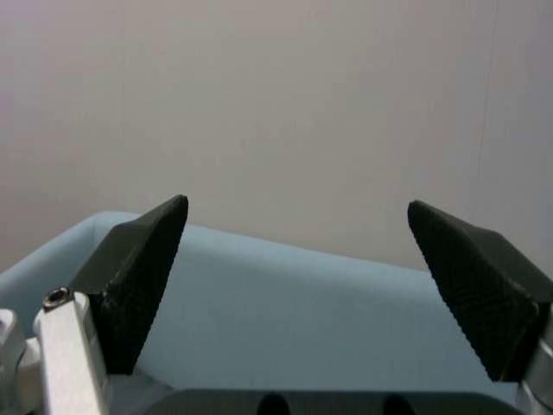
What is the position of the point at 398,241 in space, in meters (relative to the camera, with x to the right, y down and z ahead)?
(0.346, 0.067, 0.777)

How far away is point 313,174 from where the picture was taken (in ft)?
2.701

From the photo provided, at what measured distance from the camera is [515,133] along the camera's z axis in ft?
2.150

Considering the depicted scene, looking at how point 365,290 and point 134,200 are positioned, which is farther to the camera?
point 134,200

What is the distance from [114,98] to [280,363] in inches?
35.93

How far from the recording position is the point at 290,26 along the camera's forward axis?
79.3cm

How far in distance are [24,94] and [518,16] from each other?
1.696 m

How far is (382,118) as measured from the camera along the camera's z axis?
0.749m

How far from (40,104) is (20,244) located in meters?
0.524

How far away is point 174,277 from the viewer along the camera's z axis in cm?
87.1

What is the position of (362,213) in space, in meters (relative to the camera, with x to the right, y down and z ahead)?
(0.251, 0.008, 0.797)

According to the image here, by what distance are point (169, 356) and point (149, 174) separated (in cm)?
48.3

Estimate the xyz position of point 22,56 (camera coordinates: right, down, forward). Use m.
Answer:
(-1.041, -0.474, 1.153)

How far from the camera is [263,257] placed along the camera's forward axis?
2.560ft

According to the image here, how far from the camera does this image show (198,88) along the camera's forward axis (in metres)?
0.912

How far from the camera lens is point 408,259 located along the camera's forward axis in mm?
771

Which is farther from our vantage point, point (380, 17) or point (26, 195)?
point (26, 195)

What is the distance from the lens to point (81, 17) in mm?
1037

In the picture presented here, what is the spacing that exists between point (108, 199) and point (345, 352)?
38.25 inches

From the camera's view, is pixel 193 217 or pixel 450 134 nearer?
pixel 450 134

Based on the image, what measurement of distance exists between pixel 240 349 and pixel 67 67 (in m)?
1.048
